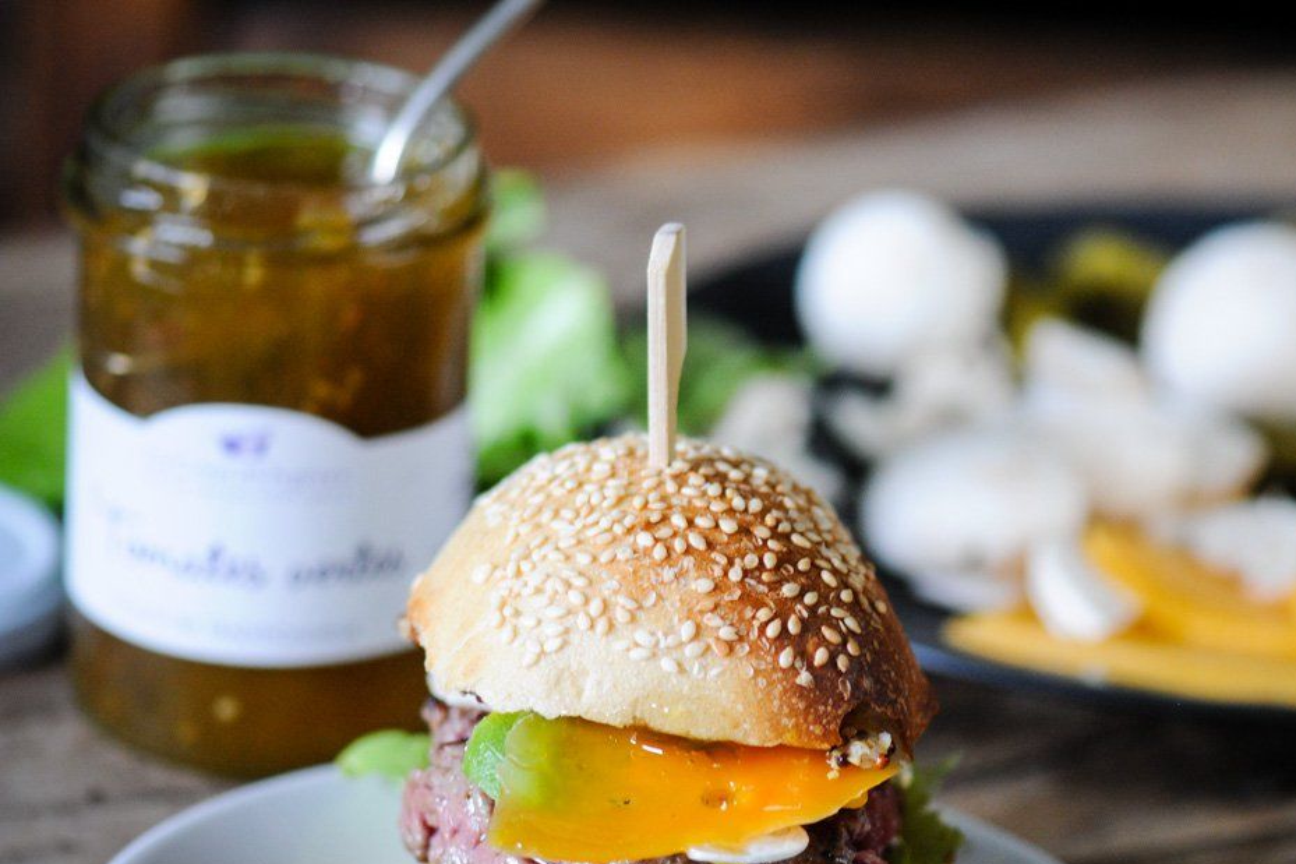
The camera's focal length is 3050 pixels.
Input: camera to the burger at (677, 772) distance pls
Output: ~48.6 centimetres
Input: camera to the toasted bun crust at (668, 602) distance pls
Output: ~48.9 centimetres
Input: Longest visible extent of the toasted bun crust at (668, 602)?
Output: ~7.8 centimetres
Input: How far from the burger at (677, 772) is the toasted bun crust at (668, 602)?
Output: ~2.7 centimetres
